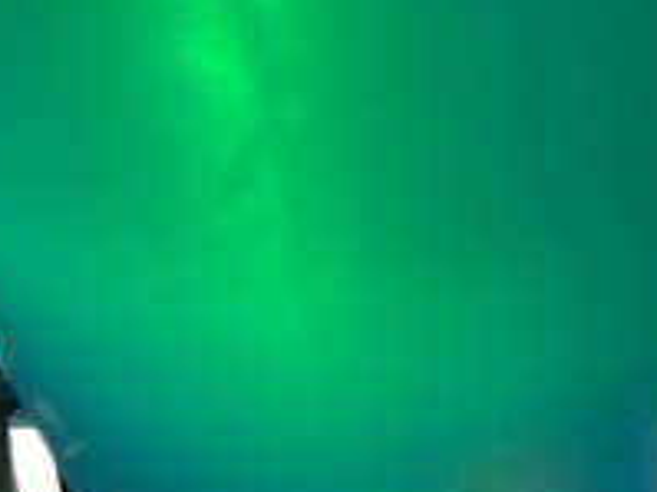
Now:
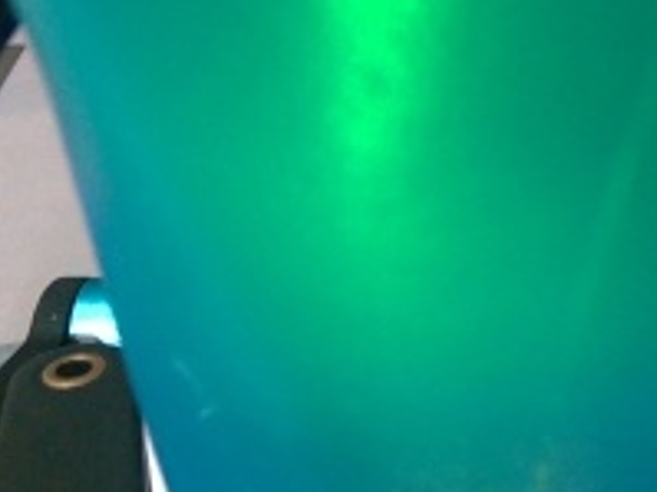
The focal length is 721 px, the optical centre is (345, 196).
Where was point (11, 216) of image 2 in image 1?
out of view
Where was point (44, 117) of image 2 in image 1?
out of view
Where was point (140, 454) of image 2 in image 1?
on the gripper
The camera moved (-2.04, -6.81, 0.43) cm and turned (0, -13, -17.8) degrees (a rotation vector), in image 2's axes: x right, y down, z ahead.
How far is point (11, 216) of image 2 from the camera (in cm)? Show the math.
Match in image 1: out of view, so can't triangulate
Depth by eye ≈ 127.4 cm
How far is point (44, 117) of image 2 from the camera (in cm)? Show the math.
Match in image 1: out of view, so can't triangulate
Depth by eye ≈ 149.0 cm
